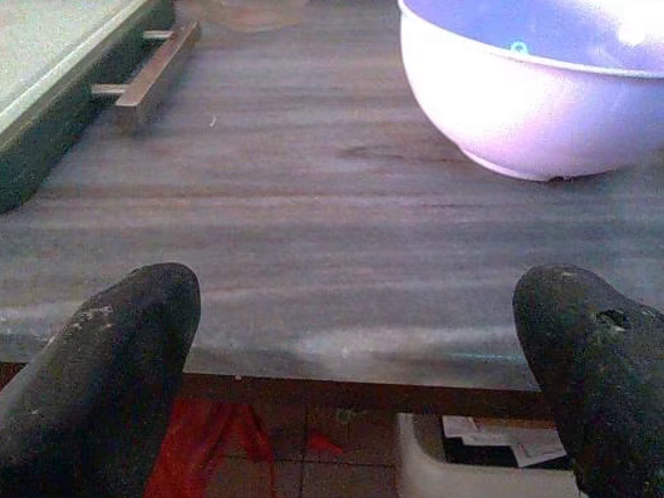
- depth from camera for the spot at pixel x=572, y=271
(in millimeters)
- about 93 mm
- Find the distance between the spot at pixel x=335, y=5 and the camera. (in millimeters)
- about 438 mm
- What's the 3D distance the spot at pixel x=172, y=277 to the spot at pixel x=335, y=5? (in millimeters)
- about 408 mm
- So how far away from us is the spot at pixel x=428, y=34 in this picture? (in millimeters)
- about 190 mm
